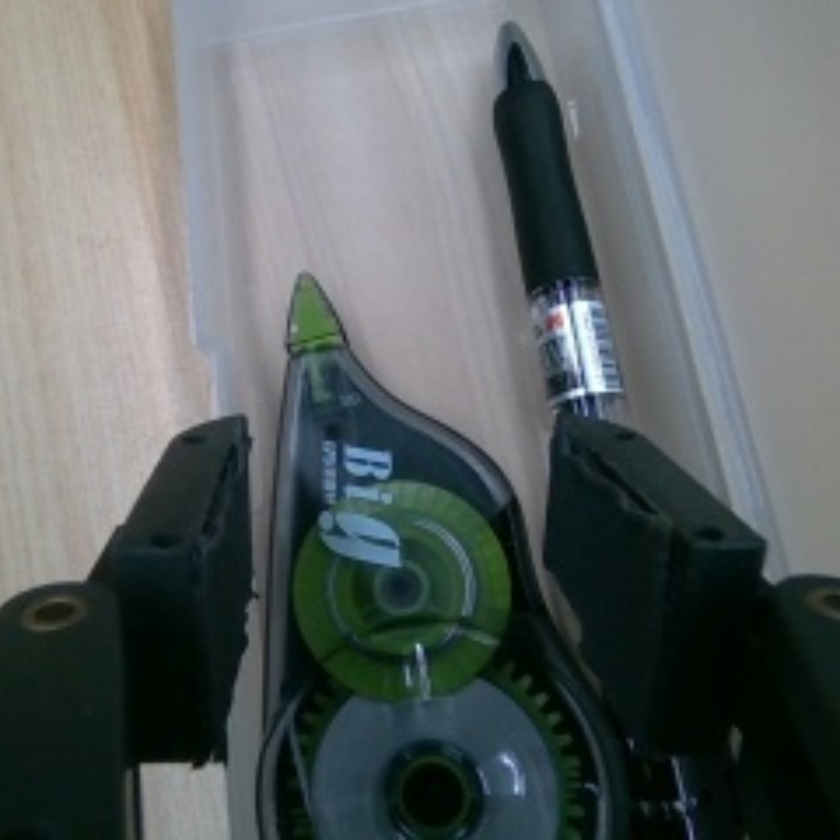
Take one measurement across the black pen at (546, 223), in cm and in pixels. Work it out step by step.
True size ≈ 1.1 cm
Edges: (516, 230), (582, 217)
Apparent size = √((582 - 516)² + (230 - 217)²) = 67 px
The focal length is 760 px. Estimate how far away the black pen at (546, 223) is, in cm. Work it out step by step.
Depth = focal length × true size / apparent size = 760 × 1.1 / 67 = 12.5 cm
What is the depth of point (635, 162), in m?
0.135
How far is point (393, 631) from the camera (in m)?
0.087
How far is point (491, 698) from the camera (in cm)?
8.5
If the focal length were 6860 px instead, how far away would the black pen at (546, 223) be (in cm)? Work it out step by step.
Depth = focal length × true size / apparent size = 6860 × 1.1 / 67 = 112.6 cm
